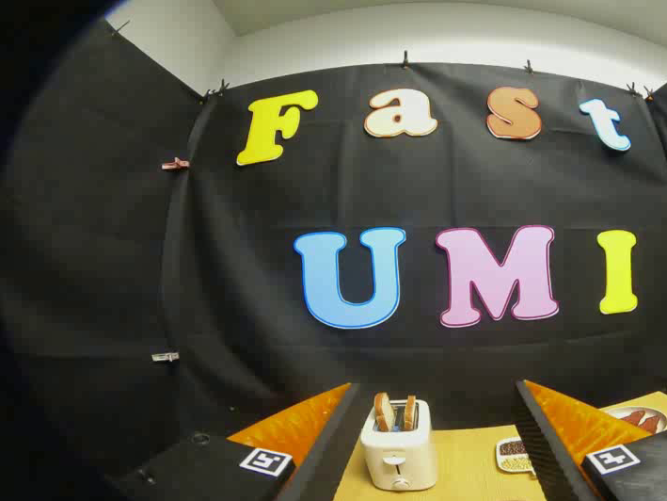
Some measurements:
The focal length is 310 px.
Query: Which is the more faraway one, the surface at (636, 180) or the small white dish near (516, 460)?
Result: the surface at (636, 180)
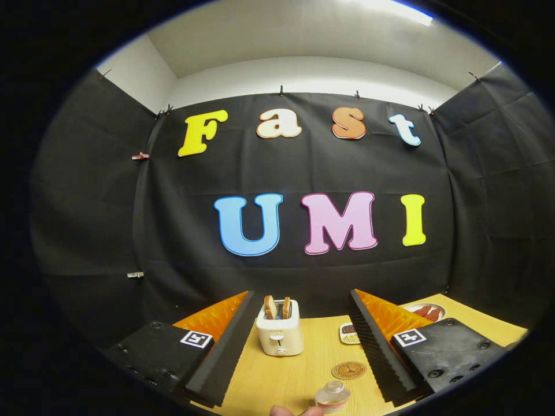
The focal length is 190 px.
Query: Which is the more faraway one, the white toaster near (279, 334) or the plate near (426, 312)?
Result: the plate
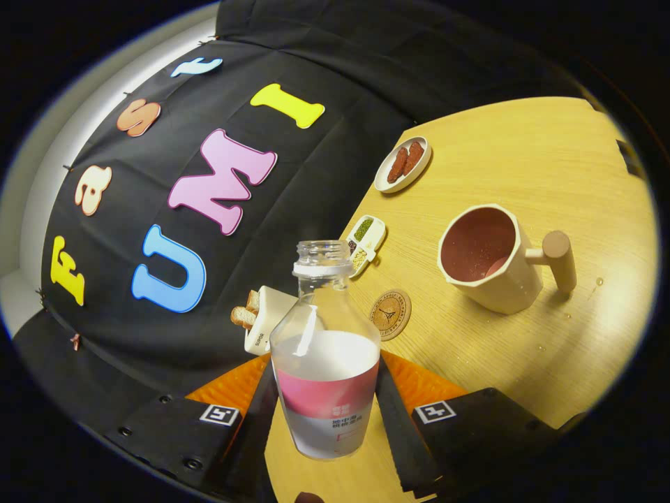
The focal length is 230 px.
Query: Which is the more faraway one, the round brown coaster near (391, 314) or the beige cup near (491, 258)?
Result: the round brown coaster
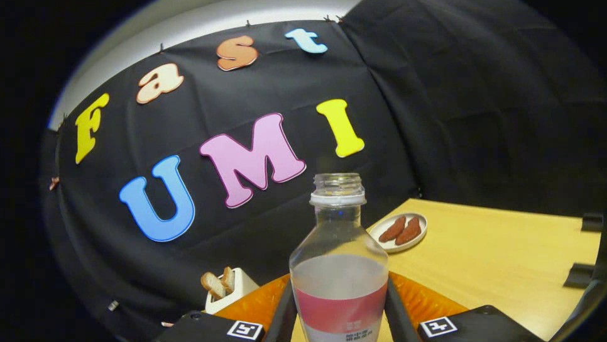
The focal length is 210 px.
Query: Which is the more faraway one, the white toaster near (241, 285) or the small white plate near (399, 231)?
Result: the small white plate
